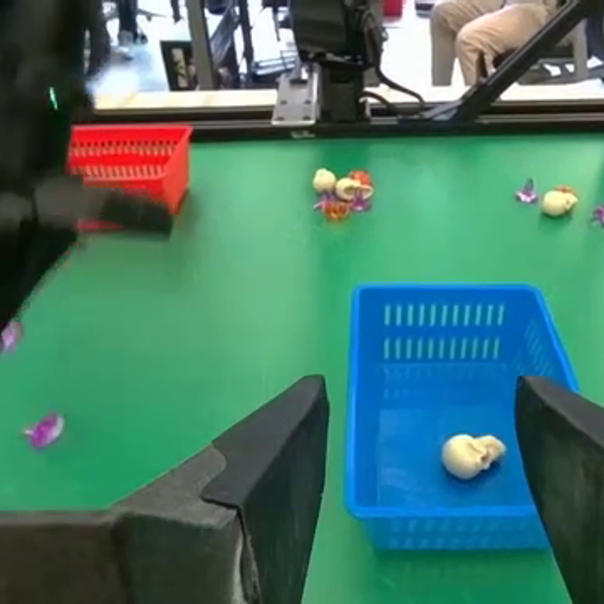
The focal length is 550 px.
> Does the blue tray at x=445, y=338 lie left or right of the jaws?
Right.
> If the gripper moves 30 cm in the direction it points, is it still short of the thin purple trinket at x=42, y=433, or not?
No.
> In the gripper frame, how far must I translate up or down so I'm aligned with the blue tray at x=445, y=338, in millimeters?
82 mm down.
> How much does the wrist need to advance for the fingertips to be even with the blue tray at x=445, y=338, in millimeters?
223 mm.
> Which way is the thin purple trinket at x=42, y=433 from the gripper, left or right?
Left.
